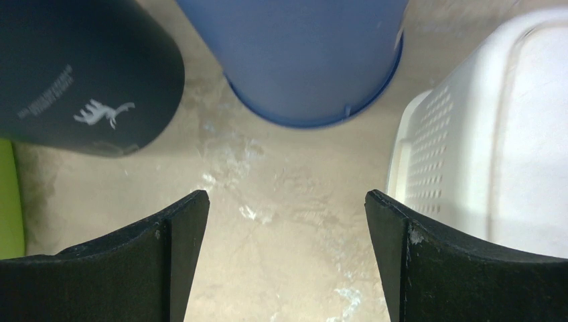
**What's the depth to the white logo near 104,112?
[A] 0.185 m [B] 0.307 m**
B

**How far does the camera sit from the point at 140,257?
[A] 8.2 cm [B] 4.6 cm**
A

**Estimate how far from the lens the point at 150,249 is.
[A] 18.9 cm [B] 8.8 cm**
B

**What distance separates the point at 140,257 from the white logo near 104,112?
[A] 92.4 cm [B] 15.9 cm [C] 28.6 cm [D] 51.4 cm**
C

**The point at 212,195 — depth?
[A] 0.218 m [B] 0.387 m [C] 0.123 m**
B

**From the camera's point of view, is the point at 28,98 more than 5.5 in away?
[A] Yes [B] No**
A

